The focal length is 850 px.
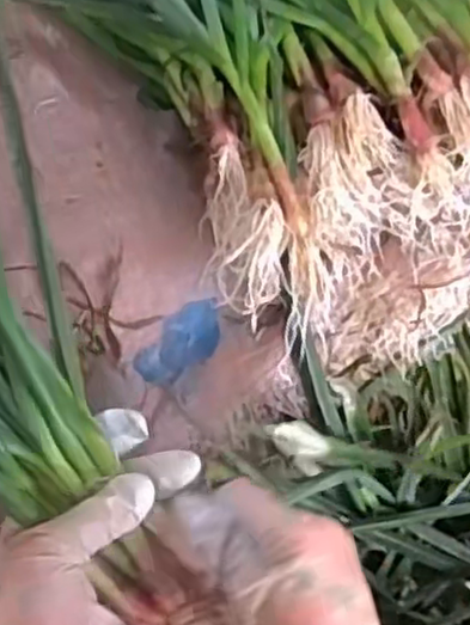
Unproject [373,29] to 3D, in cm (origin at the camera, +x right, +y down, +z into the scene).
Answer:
(8.4, -17.2, 52.7)

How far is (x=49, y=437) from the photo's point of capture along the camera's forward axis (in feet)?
1.337

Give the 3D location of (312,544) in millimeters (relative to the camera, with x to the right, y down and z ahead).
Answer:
(36, 108, 395)

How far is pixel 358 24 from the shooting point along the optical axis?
528 millimetres

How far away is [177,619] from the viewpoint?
41.0 centimetres

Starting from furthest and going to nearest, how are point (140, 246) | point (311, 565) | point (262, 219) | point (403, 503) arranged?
point (403, 503) > point (140, 246) > point (262, 219) > point (311, 565)

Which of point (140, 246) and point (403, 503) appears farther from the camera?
point (403, 503)

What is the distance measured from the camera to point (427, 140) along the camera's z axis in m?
0.507

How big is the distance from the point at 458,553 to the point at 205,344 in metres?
0.235

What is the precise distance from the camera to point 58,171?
54.4 cm

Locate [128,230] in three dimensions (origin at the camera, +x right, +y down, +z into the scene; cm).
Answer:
(-6.7, -5.2, 53.4)

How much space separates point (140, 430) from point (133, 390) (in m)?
0.090

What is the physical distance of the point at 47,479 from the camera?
414 millimetres

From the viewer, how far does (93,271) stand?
51.6 centimetres

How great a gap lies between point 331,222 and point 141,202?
4.96 inches

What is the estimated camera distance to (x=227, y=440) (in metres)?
0.536

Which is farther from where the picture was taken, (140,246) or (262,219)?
(140,246)

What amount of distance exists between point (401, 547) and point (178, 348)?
21.3 cm

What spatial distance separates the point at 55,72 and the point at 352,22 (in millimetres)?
202

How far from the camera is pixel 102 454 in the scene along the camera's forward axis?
416 millimetres

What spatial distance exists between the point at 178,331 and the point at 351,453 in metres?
0.136

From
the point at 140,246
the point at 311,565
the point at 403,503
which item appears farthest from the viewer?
the point at 403,503

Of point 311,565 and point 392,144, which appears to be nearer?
point 311,565
